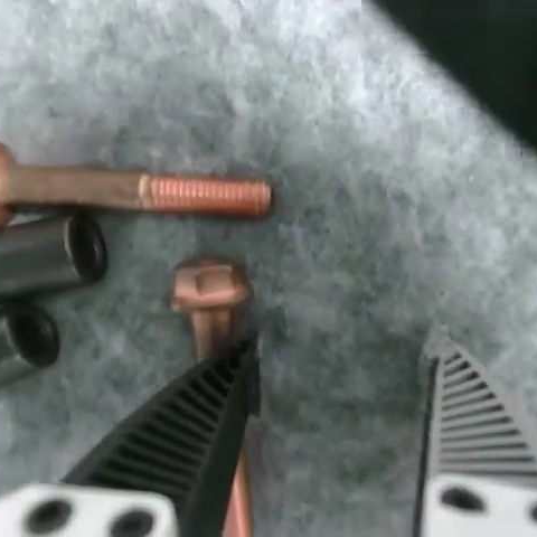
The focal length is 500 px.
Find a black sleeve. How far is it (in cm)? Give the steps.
Pixel: (21, 258)
Edges: (13, 226), (27, 296)
Size in the image = √((27 - 13)² + (296 - 226)²) = 71 px
Real size ≈ 1.6 cm
Distance from the camera = focal length · real size / size in the image = 500 · 1.6 / 71 = 11.3 cm
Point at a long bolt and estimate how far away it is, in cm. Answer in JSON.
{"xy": [100, 190], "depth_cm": 11.3}
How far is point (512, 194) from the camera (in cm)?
11.0
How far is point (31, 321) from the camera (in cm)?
12.2
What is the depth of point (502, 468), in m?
0.077
